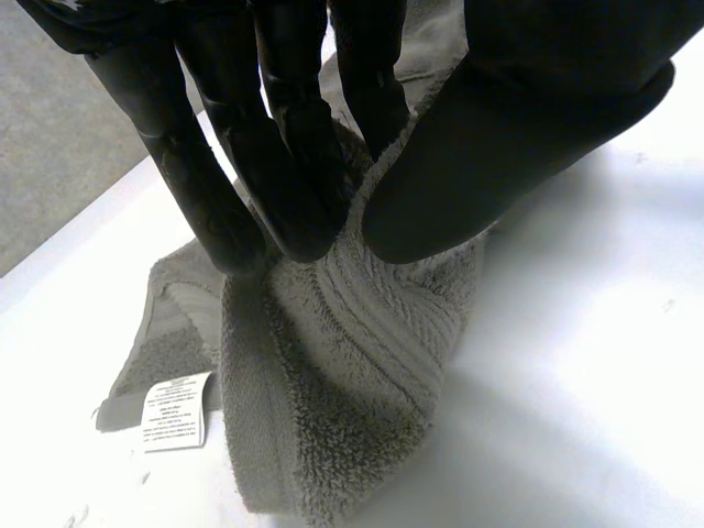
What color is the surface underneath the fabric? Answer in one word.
White

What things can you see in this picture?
A black robotic or gloved hand, a gray towel with a white tag, a white surface, and a patch of gray floor.

Which is the more distant of point [594, 387] and the white care label at [175, 409]?
the white care label at [175, 409]

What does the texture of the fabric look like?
It is fuzzy and looped, with a smoother ribbed band running across it.

How big is the depth gap between point [72, 329] and point [656, 415] (centimeters)?
24.4 cm

What is the distance between the camera and point [659, 166] (centimeters)?
21.4 cm

How far away from the viewer does point [675, 279] sit (centimeters)?
17.7 cm

